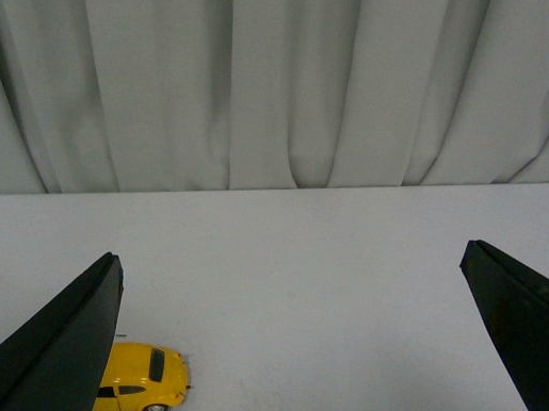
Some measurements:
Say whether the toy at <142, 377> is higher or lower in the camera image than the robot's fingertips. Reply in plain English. In the camera image, the toy at <142, 377> appears lower than the robot's fingertips.
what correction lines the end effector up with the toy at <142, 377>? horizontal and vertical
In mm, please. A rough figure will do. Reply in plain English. Move the gripper 80 millimeters to the left and 221 millimeters down.
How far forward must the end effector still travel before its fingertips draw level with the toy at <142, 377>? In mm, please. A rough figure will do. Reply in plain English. About 111 millimeters, forward only.
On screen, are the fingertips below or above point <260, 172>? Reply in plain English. In the 2D image, the fingertips are below point <260, 172>.
